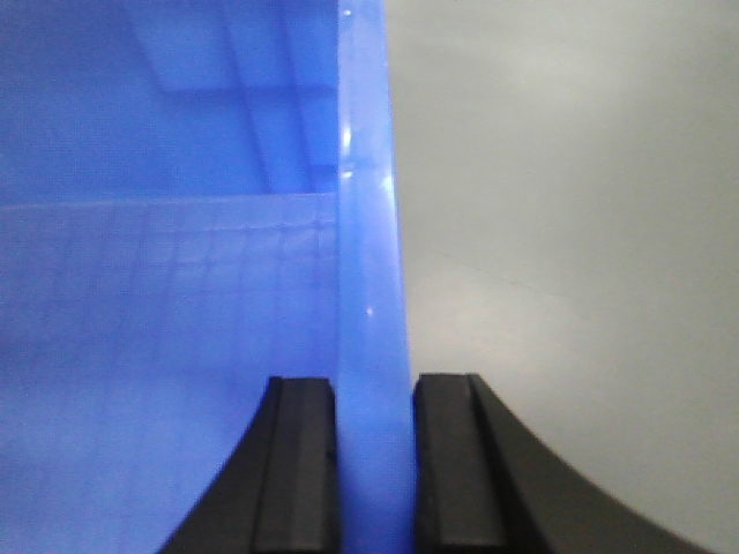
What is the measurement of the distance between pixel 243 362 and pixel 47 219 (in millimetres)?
165

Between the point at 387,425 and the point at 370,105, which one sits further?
the point at 370,105

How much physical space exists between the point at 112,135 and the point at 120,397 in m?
0.135

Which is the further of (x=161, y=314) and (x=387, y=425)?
(x=161, y=314)

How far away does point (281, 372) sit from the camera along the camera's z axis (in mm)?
304

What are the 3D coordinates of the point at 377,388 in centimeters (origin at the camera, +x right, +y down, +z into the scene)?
(0.2, 2.3, 10.5)

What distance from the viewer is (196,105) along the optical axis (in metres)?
0.290

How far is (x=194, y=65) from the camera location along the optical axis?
0.880ft

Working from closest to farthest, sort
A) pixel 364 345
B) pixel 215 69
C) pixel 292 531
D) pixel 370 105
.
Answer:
pixel 292 531 < pixel 364 345 < pixel 370 105 < pixel 215 69

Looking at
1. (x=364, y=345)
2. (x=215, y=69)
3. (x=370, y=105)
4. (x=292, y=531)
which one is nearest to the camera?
(x=292, y=531)

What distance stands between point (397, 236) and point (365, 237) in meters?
0.014

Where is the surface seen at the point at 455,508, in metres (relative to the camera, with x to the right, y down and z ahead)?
(0.013, 0.037, 0.086)

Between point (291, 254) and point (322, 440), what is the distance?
0.222 metres

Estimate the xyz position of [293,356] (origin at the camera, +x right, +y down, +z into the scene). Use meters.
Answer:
(-0.037, 0.049, 0.296)

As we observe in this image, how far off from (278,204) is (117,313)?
104 millimetres

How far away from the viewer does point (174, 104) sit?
29.0 cm

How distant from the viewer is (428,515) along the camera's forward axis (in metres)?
0.088

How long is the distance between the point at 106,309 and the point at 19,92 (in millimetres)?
114

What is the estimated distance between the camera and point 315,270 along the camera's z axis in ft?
1.059

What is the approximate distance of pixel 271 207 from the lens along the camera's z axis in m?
0.330

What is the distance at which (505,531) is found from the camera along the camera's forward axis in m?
0.082

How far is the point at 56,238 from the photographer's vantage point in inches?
13.44

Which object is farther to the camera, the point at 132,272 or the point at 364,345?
the point at 132,272
